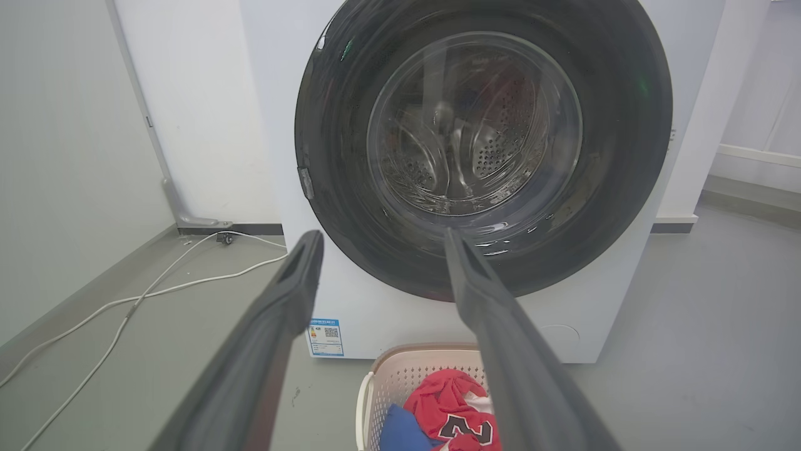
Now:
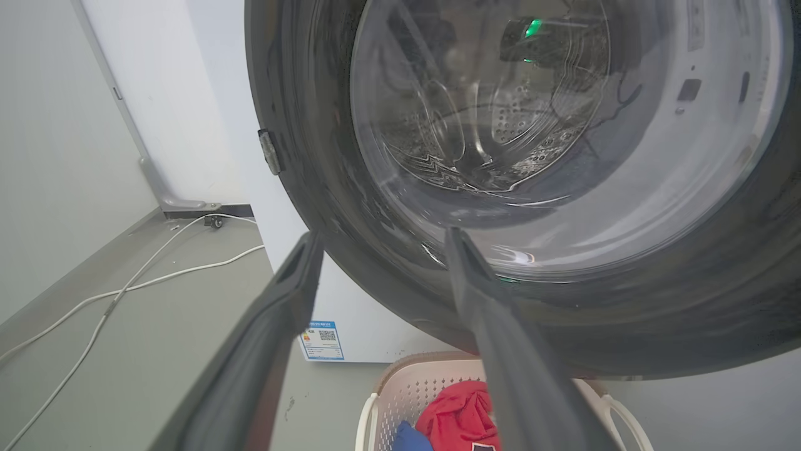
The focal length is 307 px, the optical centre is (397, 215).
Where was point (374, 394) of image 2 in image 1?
[371, 373]
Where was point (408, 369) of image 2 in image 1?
[397, 357]
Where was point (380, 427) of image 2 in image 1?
[375, 401]
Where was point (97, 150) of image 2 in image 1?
[128, 170]
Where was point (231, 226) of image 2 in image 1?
[241, 243]
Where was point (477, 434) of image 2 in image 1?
[452, 407]
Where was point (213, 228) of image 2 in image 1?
[224, 244]
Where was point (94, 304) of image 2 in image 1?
[115, 308]
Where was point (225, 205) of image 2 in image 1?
[236, 223]
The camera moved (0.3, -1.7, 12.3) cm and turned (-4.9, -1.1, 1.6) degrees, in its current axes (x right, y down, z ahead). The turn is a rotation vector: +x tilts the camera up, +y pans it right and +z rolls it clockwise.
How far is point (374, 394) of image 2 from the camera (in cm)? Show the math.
Match in image 1: (371, 373)
Lens distortion: small
With the camera's turn undone = (371, 373) rotated by (4.9, 1.1, -1.6) degrees = (382, 341)
Parallax in y = 341 - 394 = -53 px
Pixels from centre = 341 - 215 = 126 px
Depth = (focal length * move down - pixels from centre * move ahead) / parallax = (307 * (-1.7) - 126 * 12.3) / (-53) = (-521.9 - 1549.8) / (-53) = -2071.7 / (-53) = 39.1 cm
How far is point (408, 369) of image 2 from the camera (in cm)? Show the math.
Match in image 1: (397, 357)
Lens distortion: small
With the camera's turn undone = (397, 357) rotated by (4.9, 1.1, -1.6) degrees = (406, 326)
Parallax in y = 326 - 369 = -43 px
Pixels from centre = 326 - 215 = 111 px
Depth = (focal length * move down - pixels from centre * move ahead) / parallax = (307 * (-1.7) - 111 * 12.3) / (-43) = (-521.9 - 1365.3) / (-43) = -1887.2 / (-43) = 43.9 cm
